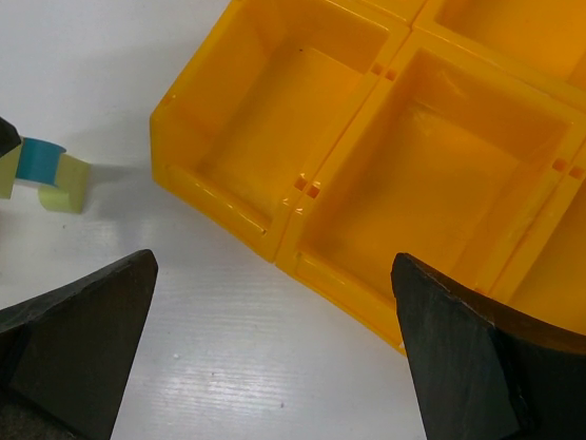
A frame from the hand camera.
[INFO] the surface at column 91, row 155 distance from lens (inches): 14.6
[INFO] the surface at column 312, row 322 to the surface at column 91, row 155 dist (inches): 9.7
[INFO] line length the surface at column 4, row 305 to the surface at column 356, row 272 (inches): 12.4
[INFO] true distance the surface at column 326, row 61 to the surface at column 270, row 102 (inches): 2.3
